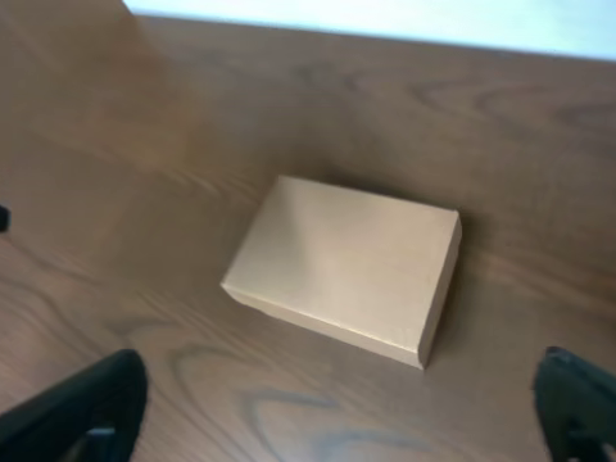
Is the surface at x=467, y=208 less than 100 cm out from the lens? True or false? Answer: true
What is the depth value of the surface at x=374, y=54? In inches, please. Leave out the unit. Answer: 25.8
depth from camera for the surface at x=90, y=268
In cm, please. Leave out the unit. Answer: 62.0
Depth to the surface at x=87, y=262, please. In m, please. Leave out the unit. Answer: 0.627
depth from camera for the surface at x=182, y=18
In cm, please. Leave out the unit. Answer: 87.8
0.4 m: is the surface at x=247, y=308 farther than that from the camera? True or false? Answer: true
